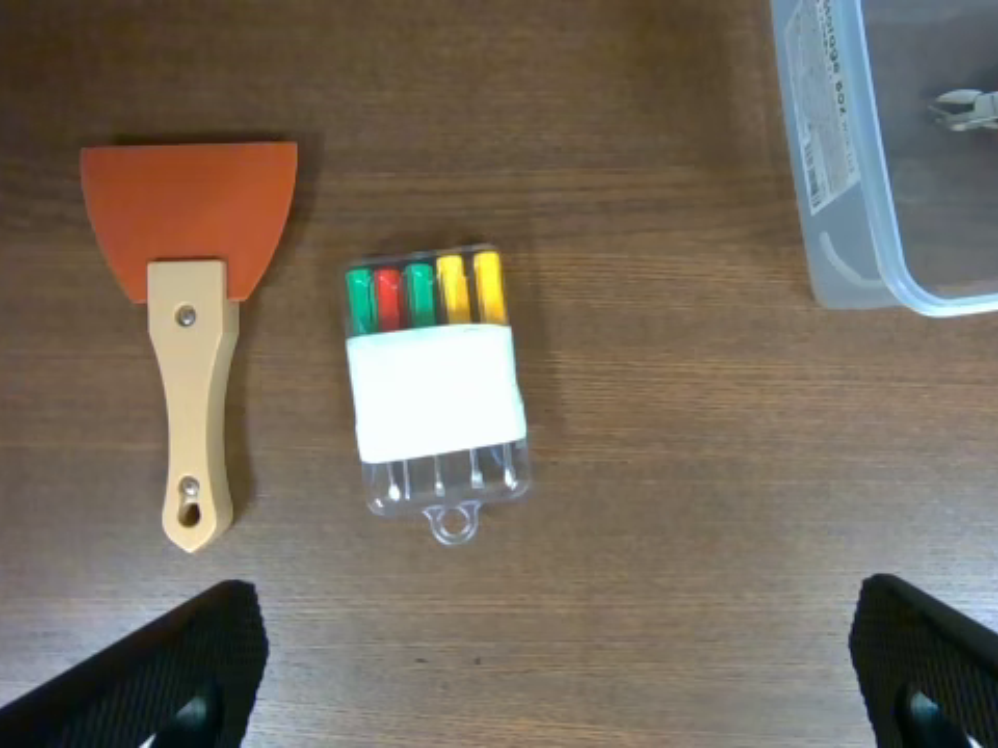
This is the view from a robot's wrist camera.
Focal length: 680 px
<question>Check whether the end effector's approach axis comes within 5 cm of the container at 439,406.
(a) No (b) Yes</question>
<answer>a</answer>
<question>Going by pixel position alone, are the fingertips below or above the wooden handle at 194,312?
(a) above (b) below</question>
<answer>b</answer>
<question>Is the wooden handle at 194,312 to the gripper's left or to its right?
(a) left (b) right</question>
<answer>a</answer>
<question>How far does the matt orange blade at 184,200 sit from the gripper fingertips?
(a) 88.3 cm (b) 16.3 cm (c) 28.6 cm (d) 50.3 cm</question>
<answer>c</answer>
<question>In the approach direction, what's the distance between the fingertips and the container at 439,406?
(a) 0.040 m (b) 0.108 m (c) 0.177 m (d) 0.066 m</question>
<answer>c</answer>
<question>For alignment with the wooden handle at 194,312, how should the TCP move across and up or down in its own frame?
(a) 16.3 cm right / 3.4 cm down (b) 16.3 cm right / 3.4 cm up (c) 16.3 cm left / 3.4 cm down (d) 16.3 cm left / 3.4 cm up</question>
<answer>c</answer>
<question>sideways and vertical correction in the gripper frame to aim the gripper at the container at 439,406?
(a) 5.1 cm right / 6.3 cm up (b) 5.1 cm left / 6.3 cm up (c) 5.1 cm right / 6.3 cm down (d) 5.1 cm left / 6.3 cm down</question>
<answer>d</answer>
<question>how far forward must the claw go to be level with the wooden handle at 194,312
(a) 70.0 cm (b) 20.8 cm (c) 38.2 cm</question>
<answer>b</answer>
